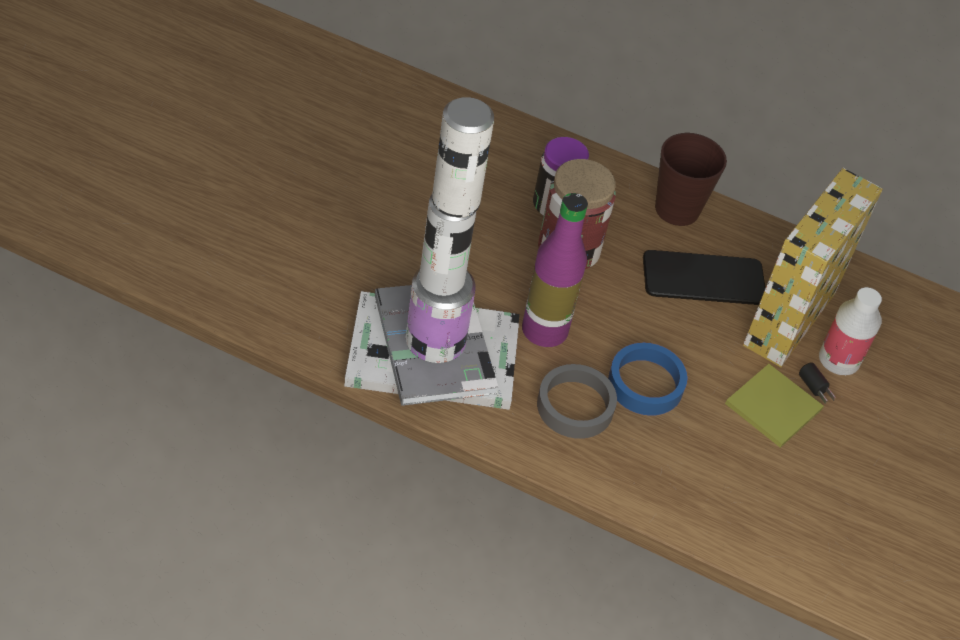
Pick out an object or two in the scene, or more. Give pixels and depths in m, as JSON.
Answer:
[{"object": "bottle", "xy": [852, 333], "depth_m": 1.859}, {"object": "box", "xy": [811, 266], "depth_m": 1.779}]

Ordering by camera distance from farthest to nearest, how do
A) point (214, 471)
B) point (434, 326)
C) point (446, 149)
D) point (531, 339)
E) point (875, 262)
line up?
point (214, 471)
point (875, 262)
point (531, 339)
point (434, 326)
point (446, 149)

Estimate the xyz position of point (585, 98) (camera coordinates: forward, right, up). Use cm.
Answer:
(321.3, 22.5, 47.2)

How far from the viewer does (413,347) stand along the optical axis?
180.8cm

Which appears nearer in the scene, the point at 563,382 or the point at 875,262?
the point at 563,382

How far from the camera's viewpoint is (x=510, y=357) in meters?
1.854

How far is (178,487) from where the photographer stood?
8.160 ft

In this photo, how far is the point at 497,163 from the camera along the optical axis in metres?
2.092

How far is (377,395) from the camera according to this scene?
181.5 cm

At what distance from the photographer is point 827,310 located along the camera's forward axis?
1988 mm

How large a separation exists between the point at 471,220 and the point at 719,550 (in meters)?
0.476

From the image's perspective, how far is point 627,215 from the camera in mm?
2057

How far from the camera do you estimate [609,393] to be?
5.995 ft

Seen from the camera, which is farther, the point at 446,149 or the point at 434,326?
the point at 434,326

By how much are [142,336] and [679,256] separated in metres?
1.098

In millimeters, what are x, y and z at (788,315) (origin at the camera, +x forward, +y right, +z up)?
(1851, 378, 6)

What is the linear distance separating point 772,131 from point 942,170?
1.206 ft

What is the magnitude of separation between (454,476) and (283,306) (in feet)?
2.499
